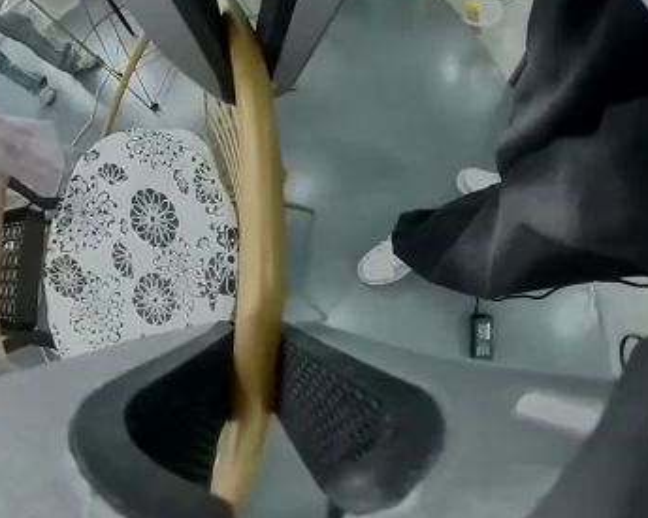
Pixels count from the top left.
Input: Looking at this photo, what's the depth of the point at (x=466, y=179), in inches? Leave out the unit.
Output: 31
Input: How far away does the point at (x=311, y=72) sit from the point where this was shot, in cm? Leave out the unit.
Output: 87
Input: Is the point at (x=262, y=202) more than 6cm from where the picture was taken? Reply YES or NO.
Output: YES
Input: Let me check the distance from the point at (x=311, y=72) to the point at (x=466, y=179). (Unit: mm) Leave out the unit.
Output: 623
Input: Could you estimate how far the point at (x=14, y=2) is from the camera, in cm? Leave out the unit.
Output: 28
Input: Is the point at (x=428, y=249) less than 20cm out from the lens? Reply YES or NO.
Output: NO
